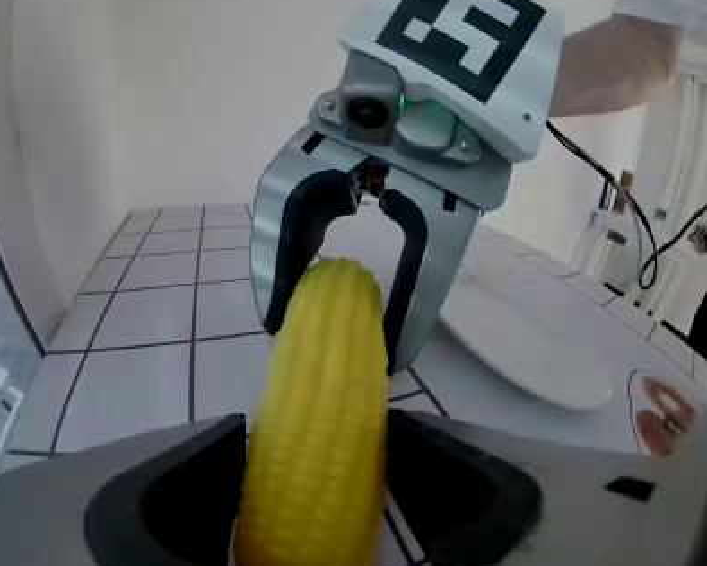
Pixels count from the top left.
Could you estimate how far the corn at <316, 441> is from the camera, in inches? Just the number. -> 3
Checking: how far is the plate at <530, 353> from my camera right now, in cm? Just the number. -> 18
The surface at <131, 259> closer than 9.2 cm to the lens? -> No.
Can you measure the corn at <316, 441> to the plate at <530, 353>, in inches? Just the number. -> 7
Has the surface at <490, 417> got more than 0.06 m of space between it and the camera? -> Yes.
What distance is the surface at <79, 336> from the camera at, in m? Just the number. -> 0.12
